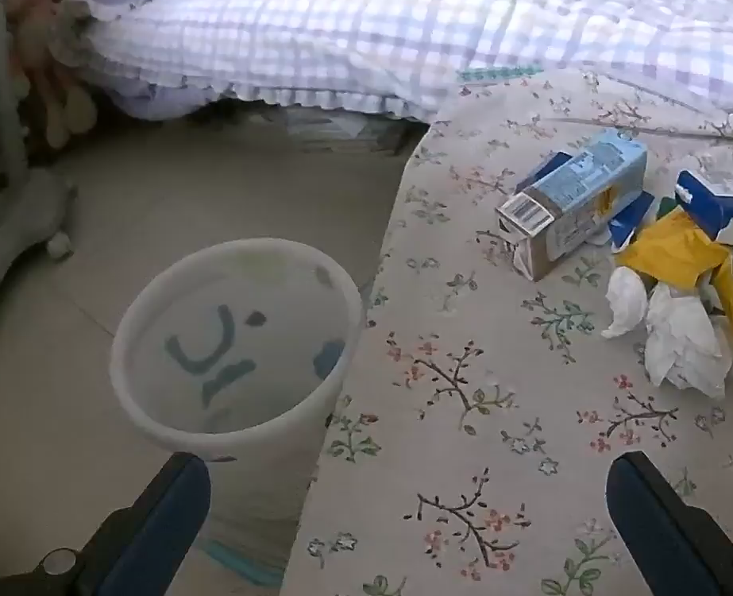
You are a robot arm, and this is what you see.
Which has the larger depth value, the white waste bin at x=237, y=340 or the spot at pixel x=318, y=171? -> I think the spot at pixel x=318, y=171.
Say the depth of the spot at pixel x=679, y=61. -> I'd estimate 38.5 cm.
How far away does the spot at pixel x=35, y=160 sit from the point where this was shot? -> I'd say 128.8 cm.
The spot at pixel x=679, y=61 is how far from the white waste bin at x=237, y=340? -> approx 52.5 cm
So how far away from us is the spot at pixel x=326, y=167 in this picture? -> Looks like 102.0 cm.
